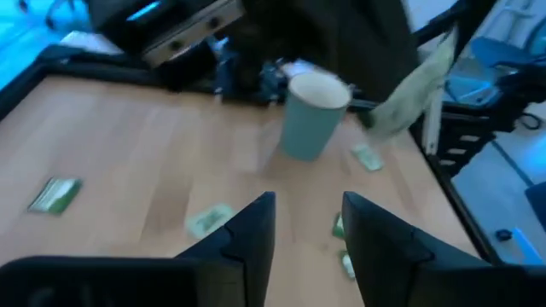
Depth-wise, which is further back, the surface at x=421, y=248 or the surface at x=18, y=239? the surface at x=18, y=239
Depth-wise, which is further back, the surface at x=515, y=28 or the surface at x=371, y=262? the surface at x=515, y=28
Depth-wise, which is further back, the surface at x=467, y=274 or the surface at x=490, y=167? the surface at x=490, y=167
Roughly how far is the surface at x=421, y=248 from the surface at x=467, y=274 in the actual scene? 1.9 cm
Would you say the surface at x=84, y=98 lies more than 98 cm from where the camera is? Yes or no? no
